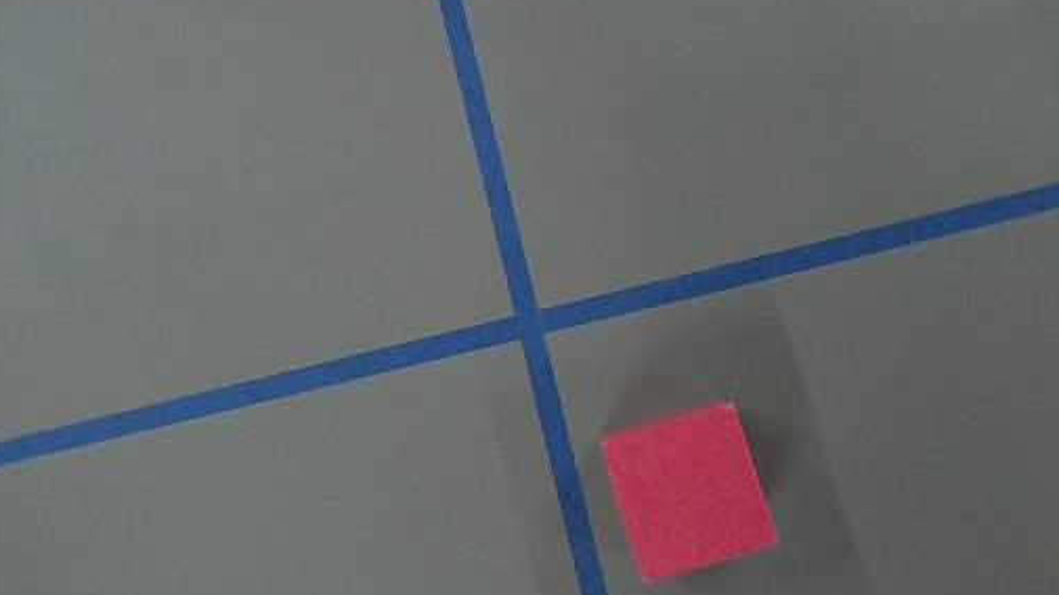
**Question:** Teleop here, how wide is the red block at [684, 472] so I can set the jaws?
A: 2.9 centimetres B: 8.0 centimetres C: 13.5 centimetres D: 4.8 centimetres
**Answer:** D

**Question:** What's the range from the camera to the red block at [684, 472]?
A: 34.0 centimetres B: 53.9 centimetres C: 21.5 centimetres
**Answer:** A

